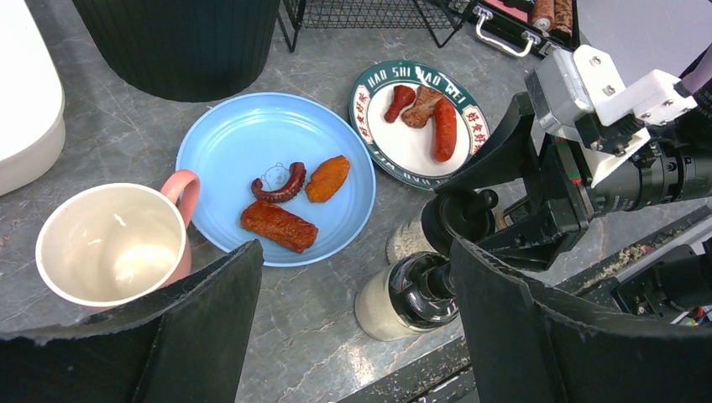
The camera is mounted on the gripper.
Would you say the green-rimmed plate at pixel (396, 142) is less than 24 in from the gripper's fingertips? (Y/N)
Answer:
Y
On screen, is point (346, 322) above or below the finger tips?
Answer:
below
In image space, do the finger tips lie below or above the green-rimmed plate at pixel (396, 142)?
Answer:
below
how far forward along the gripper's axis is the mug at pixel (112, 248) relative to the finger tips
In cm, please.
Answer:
7.3 cm
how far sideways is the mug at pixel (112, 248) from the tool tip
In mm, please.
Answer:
left by 194 mm
